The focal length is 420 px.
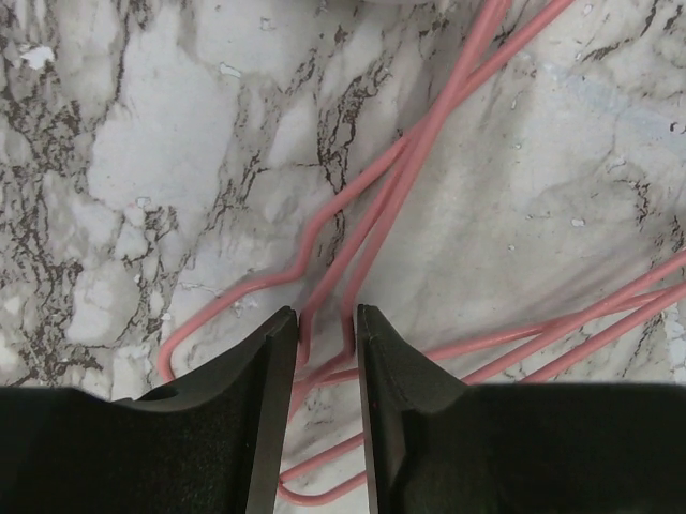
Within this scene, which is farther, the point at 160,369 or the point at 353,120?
the point at 160,369

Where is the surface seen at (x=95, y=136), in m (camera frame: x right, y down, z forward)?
(-0.080, -0.040, 0.133)

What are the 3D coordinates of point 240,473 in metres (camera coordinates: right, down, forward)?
(-0.017, 0.035, 0.069)

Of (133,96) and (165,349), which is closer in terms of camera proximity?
(133,96)

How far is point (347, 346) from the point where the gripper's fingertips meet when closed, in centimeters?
1.9

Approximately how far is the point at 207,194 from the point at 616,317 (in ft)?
0.509

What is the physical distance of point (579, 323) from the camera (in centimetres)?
15.6

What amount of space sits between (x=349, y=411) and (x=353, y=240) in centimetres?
7.4

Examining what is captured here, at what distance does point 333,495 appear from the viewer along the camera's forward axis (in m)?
0.187

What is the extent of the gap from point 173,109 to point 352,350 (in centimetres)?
10.4

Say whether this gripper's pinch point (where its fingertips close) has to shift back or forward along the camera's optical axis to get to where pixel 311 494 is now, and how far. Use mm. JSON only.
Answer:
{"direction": "forward", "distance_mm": 41}

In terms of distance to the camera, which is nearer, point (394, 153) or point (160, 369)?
point (394, 153)

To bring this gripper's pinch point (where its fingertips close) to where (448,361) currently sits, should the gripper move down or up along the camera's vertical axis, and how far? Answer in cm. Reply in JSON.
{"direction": "down", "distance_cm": 2.0}

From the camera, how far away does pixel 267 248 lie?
14.7cm

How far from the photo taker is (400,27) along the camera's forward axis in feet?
0.399

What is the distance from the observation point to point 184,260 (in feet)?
0.486

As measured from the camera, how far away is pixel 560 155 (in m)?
0.135

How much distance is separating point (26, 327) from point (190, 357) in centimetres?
6.2

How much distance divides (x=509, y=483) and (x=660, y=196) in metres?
0.151

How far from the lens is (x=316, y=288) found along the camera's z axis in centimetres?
15.2

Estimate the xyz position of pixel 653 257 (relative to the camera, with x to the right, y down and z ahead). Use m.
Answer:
(0.109, -0.002, 0.148)

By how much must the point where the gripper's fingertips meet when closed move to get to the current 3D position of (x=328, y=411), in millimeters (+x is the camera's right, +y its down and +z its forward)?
(0, 43, 23)

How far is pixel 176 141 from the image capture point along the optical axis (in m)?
0.133

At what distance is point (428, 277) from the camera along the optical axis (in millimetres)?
151
